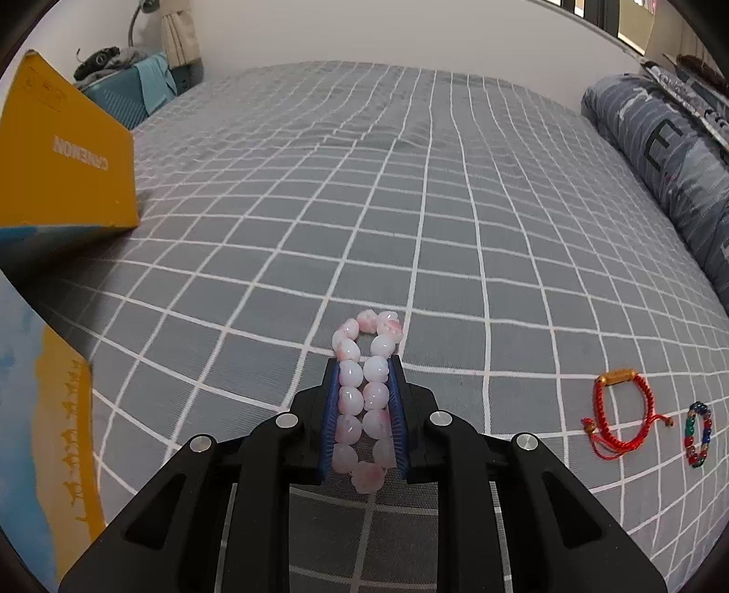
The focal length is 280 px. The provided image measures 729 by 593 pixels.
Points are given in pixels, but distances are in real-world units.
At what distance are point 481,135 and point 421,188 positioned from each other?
0.933ft

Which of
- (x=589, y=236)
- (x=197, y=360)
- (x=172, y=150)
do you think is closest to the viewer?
(x=197, y=360)

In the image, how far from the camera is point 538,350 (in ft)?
0.487

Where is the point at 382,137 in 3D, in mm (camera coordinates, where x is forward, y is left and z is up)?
(373, -28, 234)

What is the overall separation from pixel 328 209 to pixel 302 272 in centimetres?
8.0

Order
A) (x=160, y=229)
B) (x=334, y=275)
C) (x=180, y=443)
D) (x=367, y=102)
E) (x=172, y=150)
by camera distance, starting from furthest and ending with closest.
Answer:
(x=367, y=102), (x=172, y=150), (x=160, y=229), (x=334, y=275), (x=180, y=443)

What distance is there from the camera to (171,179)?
0.990 feet

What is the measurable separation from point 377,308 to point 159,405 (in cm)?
13.9

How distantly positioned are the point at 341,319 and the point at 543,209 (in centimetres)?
27.7

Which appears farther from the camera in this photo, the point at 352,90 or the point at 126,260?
the point at 352,90

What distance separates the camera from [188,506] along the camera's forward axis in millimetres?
40

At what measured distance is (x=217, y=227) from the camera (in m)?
0.219

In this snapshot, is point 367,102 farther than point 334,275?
Yes

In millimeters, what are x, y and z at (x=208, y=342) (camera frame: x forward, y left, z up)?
(145, 90, -26)

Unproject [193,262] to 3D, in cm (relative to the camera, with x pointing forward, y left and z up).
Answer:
(18.8, 13.0, 2.6)

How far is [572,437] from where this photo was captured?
110 millimetres

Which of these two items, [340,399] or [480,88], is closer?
[340,399]

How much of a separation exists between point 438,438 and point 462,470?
15 mm

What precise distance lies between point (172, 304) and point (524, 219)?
0.319 metres

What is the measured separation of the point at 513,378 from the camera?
137 mm

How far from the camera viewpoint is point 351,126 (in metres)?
0.406

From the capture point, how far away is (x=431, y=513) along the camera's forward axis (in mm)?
92

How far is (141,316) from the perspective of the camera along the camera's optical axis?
151 millimetres
